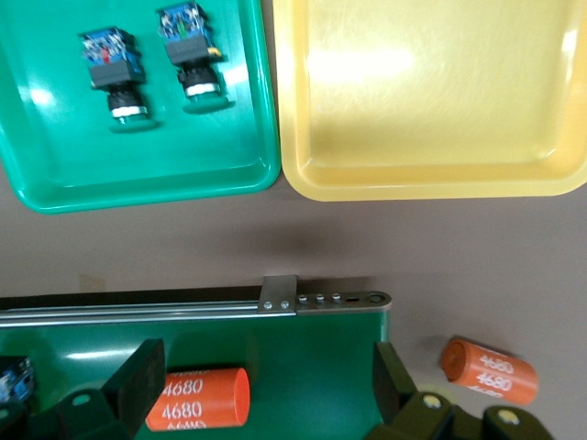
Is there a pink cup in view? no
how far away is the orange cylinder located at <197, 399> from the camera in this shot
Give it in inches. No need to be exact. 12 inches
closest to cam between the spot at pixel <148, 280> and the spot at pixel <510, 174>? the spot at pixel <510, 174>
